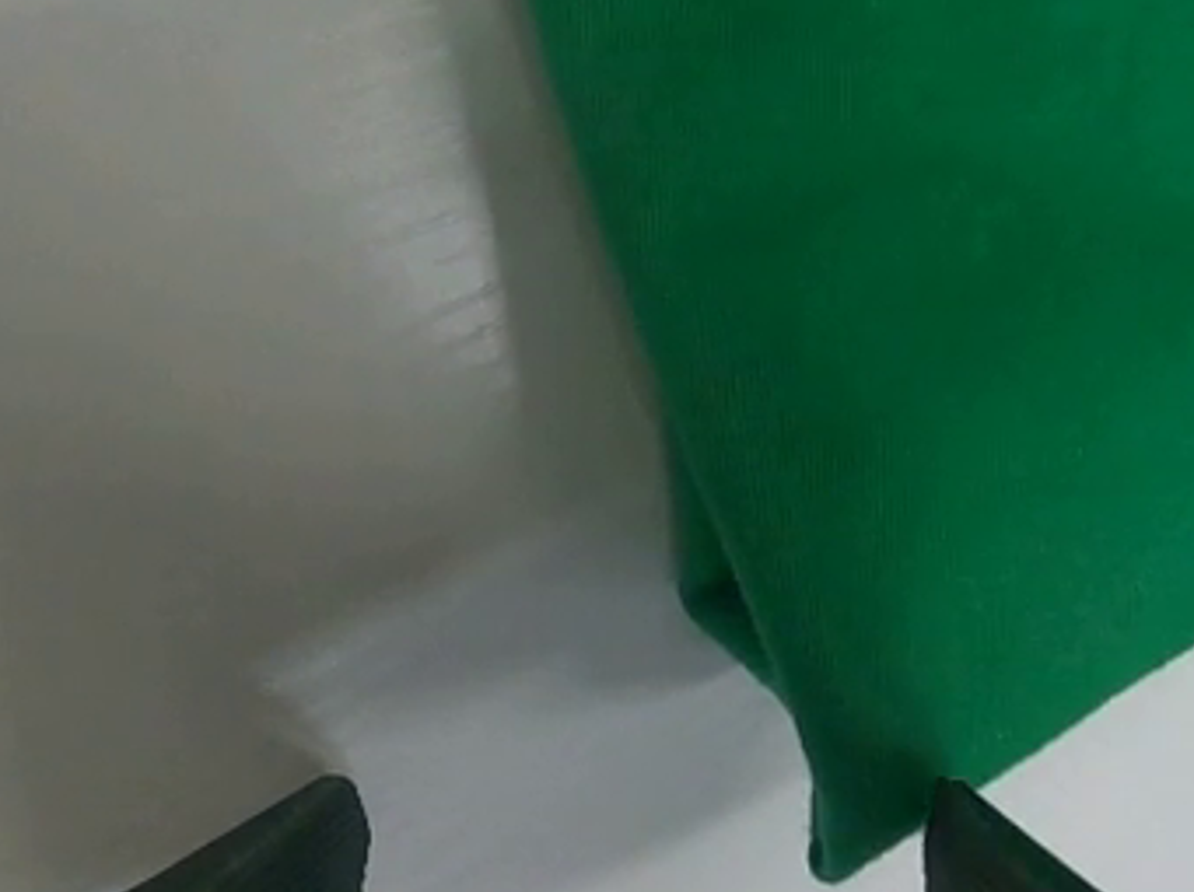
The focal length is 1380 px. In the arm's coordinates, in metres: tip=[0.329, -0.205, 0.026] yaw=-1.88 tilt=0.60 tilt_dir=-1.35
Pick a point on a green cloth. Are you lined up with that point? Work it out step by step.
Green cloth: at (1115, 183)
Going straight down, the gripper lands at: (567, 725)
Error right in the image ≈ 0.060 m
Error up in the image ≈ 0.057 m
Image right, in the arm's axes = (cos(yaw), sin(yaw)) = (cos(-1.88), sin(-1.88)) = (-0.304, -0.953)
Image up, in the arm's axes = (-sin(yaw), cos(yaw)) = (0.953, -0.304)
Move = error right × image right + error up × image up = 0.060 × (-0.304, -0.953) + 0.057 × (0.953, -0.304) = (0.036, -0.075) m
Goal = tip + move = (0.329, -0.205) + (0.036, -0.075) = (0.365, -0.280) m
Distance to move = √(0.036² + (-0.075)²) = 0.083 m
Lined up (within 0.02 m)? 0.083 ≥ 0.02, so no
